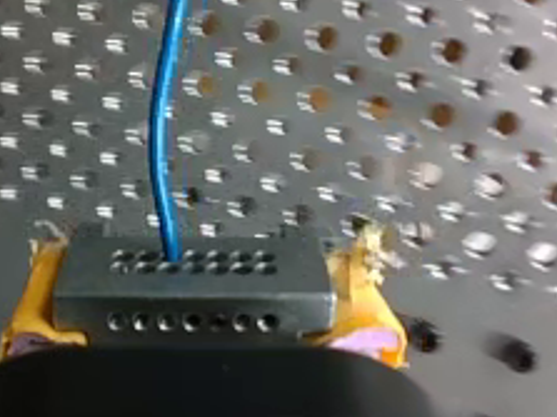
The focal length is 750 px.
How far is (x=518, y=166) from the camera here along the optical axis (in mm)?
251

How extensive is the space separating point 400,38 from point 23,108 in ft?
0.444

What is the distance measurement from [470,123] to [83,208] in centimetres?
13.9

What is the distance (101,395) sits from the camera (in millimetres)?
78

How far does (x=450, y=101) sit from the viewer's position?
0.249m

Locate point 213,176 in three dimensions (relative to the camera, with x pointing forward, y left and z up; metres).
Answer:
(0.267, 0.023, 0.012)

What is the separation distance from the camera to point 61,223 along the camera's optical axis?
277 mm

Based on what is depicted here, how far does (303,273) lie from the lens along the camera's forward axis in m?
0.119

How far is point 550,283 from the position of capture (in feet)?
0.843

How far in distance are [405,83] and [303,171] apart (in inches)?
1.71

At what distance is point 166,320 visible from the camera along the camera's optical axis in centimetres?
11.6

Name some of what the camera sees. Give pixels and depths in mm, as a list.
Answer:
- connector (188,285): 115 mm

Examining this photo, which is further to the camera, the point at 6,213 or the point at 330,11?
the point at 6,213

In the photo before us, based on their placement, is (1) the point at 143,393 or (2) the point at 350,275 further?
(2) the point at 350,275

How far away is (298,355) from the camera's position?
86 mm

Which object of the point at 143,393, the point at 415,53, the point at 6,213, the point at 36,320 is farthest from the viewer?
the point at 6,213

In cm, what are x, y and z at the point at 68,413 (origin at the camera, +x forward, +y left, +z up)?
(7.6, 2.2, -2.1)
